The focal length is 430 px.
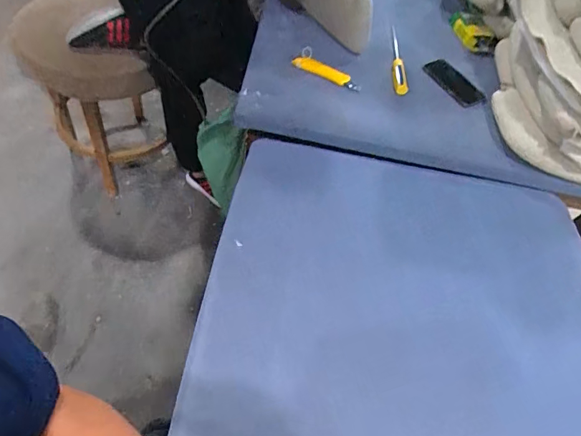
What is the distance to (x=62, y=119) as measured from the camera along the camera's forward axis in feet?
5.628

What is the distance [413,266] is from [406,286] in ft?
0.146

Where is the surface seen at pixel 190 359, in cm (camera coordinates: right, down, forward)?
(-15.1, 21.3, 64.6)

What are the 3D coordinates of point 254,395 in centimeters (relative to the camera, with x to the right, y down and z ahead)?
(-5.4, 26.7, 64.2)

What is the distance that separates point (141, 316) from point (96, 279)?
0.819 feet

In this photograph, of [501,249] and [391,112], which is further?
[391,112]

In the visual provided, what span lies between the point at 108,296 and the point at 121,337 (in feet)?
0.573

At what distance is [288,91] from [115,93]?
59.1cm

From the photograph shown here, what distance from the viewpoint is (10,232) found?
167.9 cm

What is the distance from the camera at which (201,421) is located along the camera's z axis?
1.974 feet

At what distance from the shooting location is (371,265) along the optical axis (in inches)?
30.97

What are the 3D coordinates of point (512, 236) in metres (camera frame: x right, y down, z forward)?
(0.433, 0.037, 0.836)

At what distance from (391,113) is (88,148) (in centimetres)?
122.2

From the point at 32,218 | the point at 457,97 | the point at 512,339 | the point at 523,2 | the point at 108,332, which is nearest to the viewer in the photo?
the point at 512,339

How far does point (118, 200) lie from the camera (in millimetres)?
1702

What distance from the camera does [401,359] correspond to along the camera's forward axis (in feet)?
2.310

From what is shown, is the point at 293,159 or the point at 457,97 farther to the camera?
the point at 457,97

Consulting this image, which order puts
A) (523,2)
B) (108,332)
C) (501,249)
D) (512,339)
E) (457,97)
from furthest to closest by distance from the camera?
(108,332)
(457,97)
(523,2)
(501,249)
(512,339)

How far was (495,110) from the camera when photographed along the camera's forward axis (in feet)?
3.131

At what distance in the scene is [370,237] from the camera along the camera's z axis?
80.6 cm

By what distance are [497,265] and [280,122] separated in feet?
1.685

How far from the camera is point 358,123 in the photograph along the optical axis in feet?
3.115

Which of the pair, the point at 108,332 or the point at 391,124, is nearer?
the point at 391,124
